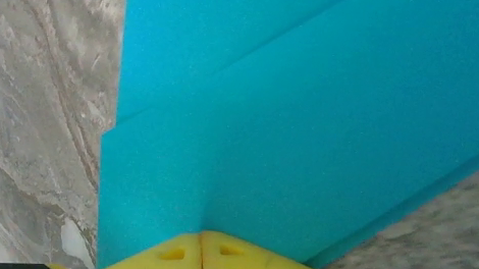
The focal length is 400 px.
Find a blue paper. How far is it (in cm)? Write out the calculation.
Position in the image: (355, 116)
Edge pixels: (283, 35), (388, 222)
Apparent span = sqrt((388 - 283)^2 + (222 - 35)^2) = 214 px
True span: about 3.5 cm
Distance from the camera = focal length * true span / apparent span = 400 * 3.5 / 214 = 6.5 cm
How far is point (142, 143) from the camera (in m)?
0.096
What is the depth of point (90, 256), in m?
0.138
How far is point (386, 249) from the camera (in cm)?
6.5
